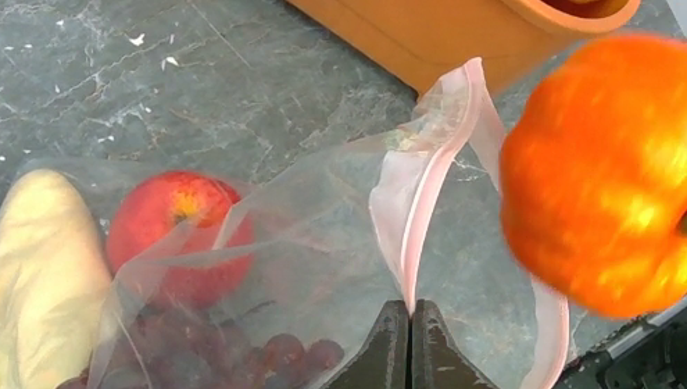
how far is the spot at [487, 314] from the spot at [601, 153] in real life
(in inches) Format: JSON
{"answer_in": 13.5}

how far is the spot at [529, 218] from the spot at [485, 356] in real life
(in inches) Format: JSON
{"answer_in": 12.8}

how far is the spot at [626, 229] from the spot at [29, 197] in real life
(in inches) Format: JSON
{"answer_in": 11.9}

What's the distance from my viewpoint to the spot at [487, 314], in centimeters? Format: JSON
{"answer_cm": 46.4}

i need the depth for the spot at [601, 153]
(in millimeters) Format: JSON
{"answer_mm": 141}

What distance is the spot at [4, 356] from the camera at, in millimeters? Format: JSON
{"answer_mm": 306}

